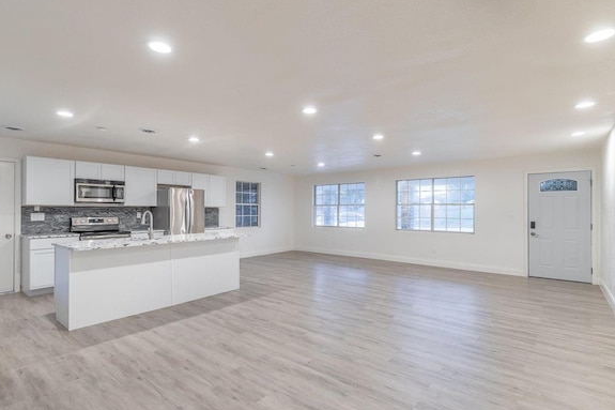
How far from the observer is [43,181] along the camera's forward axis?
5125mm

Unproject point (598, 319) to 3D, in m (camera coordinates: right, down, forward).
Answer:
(3.61, 1.42, 3.97)

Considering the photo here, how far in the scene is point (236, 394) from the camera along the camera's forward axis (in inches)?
93.6

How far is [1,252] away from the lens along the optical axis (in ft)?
16.5

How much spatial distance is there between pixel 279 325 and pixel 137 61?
297 cm

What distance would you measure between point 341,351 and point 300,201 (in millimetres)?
7433

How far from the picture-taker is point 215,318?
3.98 m

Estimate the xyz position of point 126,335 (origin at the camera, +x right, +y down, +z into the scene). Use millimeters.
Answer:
(-1943, 1404, 3457)

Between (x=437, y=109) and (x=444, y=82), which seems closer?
(x=444, y=82)

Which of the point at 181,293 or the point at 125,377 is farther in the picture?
the point at 181,293

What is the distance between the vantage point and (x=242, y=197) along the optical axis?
29.2 ft

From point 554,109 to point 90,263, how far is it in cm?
554

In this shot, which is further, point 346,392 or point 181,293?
point 181,293

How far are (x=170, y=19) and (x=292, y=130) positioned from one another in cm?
266

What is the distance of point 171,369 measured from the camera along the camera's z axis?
8.97ft

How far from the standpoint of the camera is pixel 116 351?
3071 mm

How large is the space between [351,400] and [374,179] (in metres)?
6.92

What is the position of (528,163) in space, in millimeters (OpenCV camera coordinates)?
(4442, -836, 6423)

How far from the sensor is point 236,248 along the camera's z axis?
5426mm

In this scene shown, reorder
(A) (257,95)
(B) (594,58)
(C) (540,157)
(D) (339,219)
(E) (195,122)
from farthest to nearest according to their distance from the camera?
(D) (339,219), (C) (540,157), (E) (195,122), (A) (257,95), (B) (594,58)

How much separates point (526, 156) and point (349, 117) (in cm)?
473

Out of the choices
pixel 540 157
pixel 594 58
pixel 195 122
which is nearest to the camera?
pixel 594 58

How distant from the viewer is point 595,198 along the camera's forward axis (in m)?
5.77
